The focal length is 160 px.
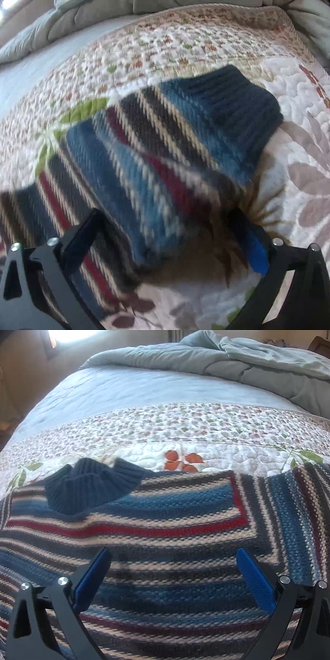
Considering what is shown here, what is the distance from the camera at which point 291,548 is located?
11.6 cm

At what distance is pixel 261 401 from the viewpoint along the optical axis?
30.4 cm

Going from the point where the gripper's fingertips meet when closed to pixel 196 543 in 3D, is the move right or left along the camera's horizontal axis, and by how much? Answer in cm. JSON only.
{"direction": "right", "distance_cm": 2.3}

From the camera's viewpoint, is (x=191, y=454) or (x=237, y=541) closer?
(x=237, y=541)

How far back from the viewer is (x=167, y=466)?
0.213 metres

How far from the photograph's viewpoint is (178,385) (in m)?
0.403

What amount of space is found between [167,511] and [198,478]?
2.28 inches

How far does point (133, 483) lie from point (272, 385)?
53.9cm

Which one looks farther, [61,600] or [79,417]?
[79,417]

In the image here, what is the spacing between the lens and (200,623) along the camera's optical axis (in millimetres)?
95

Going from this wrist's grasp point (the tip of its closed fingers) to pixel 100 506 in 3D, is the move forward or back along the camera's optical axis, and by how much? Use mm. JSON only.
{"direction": "forward", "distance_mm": 32}

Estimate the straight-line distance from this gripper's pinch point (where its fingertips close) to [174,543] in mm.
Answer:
12

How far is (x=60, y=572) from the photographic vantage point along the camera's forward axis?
5.18 inches

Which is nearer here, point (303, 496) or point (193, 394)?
point (303, 496)

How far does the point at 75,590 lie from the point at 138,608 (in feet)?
0.237

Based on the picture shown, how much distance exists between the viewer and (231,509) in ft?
0.507

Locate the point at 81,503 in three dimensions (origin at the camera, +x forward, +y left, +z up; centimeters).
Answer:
(16.5, 9.9, -1.0)

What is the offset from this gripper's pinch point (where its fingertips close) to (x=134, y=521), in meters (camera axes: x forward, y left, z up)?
(0.024, 0.038, 0.015)

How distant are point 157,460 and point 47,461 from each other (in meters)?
0.253

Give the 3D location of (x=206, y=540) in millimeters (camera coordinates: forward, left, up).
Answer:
(139, -39, -43)

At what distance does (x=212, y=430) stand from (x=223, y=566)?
224 mm

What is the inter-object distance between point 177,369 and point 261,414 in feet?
1.418

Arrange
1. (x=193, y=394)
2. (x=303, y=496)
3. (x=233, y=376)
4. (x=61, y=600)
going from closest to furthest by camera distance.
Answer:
(x=61, y=600) → (x=303, y=496) → (x=193, y=394) → (x=233, y=376)

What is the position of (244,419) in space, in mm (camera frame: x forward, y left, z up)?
(261, -160, 156)

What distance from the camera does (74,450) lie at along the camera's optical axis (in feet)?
0.893

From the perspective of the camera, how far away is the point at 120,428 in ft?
0.942

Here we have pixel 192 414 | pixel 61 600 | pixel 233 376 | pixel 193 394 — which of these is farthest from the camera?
pixel 233 376
